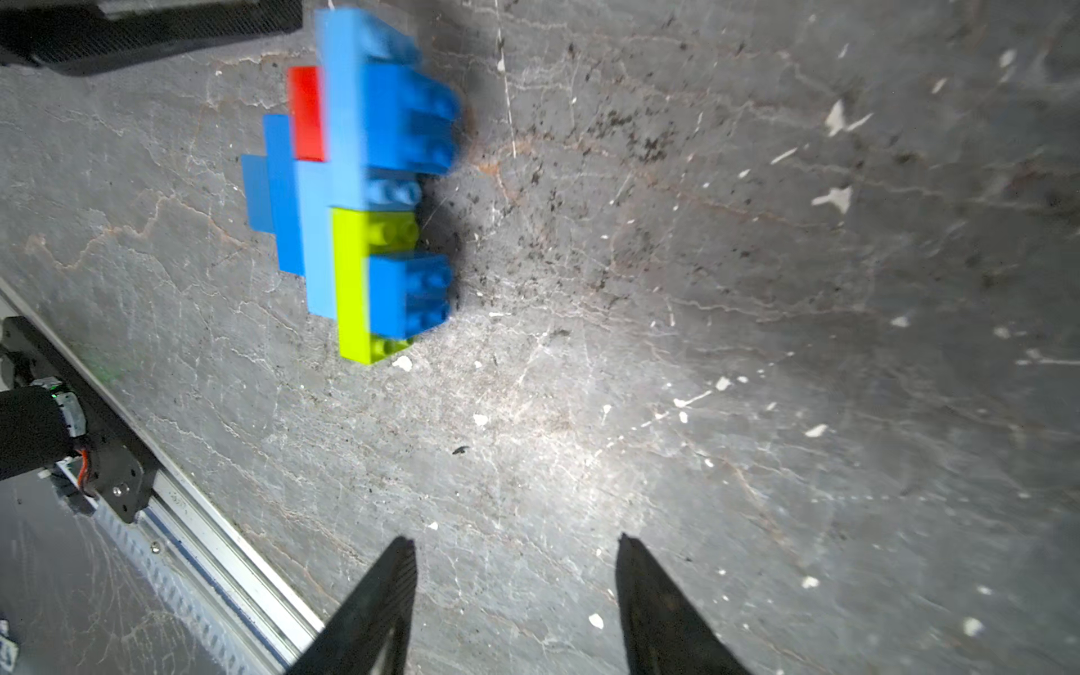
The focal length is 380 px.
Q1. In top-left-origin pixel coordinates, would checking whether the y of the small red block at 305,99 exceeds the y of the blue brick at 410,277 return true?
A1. no

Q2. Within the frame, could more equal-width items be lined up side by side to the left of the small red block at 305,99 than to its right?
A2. no

